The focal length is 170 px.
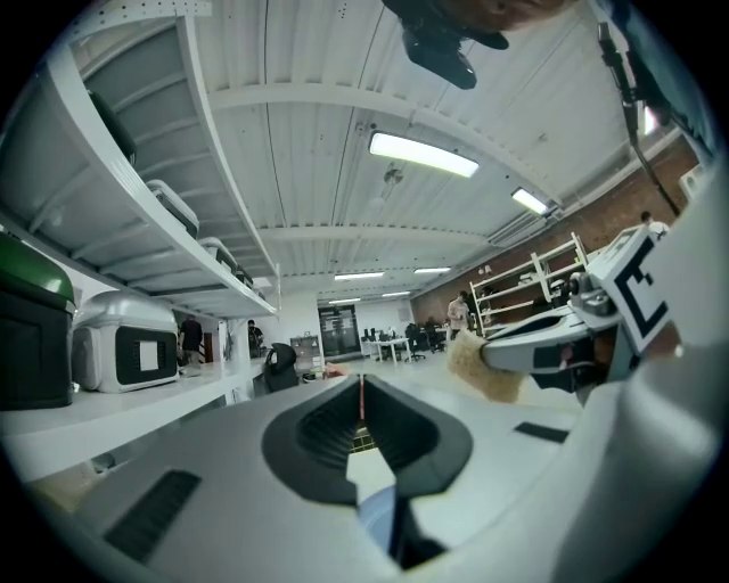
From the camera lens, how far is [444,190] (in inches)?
86.89

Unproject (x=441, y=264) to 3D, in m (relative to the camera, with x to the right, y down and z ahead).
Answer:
(2.500, -0.855, 5.143)

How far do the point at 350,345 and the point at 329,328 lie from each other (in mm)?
849

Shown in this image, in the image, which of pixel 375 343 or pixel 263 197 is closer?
pixel 263 197

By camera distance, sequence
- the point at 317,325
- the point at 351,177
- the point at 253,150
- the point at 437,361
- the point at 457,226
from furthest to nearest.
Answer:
the point at 317,325 → the point at 437,361 → the point at 457,226 → the point at 351,177 → the point at 253,150

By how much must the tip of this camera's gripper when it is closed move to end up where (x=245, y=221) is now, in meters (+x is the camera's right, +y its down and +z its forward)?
(-0.691, -0.465, 0.744)

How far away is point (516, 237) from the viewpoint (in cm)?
347.4

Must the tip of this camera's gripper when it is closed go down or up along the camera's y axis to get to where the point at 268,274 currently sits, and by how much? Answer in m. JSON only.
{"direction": "up", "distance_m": 0.227}

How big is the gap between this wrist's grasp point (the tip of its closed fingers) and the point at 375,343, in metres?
5.317

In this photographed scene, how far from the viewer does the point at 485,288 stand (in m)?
4.291

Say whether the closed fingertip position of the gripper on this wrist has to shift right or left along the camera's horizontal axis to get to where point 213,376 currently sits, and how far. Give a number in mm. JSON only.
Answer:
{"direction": "left", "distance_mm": 575}

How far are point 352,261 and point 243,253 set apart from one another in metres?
3.050

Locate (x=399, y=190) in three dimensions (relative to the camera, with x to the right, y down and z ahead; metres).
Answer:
(0.510, -1.404, 2.164)

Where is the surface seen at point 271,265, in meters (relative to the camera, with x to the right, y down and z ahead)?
(-0.838, -0.239, 1.476)

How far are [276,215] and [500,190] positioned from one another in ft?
11.765

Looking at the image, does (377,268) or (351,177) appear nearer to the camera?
(351,177)

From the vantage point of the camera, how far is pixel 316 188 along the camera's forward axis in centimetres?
192.3

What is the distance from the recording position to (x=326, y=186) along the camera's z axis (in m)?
1.920

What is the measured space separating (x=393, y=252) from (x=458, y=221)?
156.6 centimetres

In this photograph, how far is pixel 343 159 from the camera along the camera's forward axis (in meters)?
1.598

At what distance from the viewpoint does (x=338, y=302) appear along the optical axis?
214.14 inches

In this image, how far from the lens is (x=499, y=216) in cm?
293.7

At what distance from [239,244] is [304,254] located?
2392mm

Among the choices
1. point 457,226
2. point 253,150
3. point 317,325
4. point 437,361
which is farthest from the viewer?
point 317,325

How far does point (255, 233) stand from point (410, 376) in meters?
3.751

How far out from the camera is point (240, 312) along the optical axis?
4.065ft

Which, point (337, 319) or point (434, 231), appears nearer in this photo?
point (434, 231)
